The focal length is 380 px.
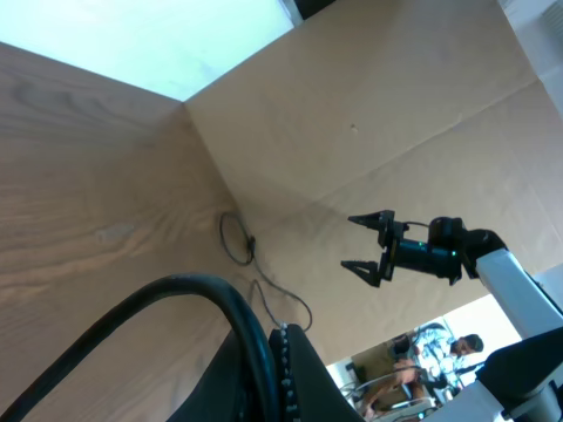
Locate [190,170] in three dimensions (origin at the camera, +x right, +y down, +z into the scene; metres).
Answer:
(-0.213, -0.094, 0.881)

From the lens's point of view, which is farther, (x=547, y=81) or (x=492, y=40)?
(x=547, y=81)

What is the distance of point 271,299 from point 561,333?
610 millimetres

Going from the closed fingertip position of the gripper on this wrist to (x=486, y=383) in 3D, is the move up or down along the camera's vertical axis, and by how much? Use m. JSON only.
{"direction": "down", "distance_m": 0.173}

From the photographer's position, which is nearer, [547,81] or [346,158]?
[346,158]

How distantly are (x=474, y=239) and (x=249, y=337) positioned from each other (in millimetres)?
670

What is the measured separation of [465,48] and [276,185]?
0.55 metres

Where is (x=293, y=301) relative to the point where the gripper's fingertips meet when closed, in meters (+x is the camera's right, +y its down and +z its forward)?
(0.037, 0.214, 0.947)

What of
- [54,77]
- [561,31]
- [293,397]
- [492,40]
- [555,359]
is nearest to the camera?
[293,397]

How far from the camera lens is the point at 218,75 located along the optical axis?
1.01 meters

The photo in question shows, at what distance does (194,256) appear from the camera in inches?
28.25

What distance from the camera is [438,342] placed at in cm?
375.7

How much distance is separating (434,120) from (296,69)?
0.36 metres

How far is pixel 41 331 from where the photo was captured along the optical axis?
377mm

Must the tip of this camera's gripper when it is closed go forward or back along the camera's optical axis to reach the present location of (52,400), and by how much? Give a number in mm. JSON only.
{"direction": "forward", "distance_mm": 260}

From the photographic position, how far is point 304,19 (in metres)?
0.97

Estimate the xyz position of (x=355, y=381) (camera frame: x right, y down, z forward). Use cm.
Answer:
(71.5, 164.7, 369.1)

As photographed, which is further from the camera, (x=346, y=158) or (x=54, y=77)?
(x=346, y=158)

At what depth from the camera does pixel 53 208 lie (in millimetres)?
466

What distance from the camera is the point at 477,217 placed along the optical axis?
3.075 ft

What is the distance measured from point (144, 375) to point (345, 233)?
642 millimetres

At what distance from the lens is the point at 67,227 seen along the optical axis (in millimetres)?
472

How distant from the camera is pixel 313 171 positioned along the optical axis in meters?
1.00

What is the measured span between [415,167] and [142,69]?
2.196ft

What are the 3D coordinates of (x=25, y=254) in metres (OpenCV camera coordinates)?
(-0.279, 0.048, 0.401)

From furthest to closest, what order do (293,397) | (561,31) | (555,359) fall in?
(561,31), (555,359), (293,397)

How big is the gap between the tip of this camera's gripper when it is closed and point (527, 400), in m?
0.47
